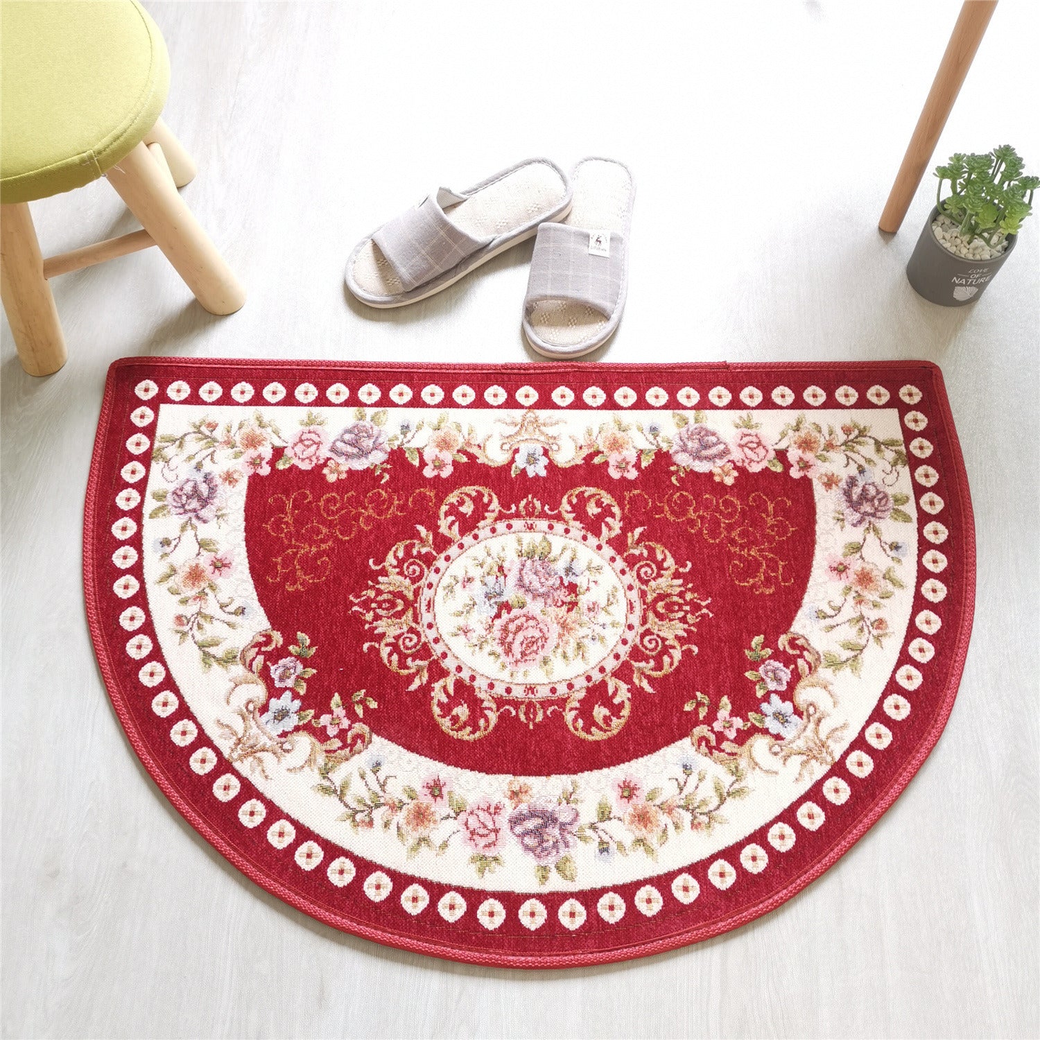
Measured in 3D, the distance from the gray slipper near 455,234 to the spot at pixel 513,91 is 0.26 m.
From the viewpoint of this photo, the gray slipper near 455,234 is 1.37 m away.
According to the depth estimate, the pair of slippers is 1.41 m from the camera.
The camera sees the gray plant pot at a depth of 1.33 m.
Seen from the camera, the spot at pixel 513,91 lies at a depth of 1.54 m.
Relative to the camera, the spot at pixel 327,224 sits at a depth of 1.45 m.
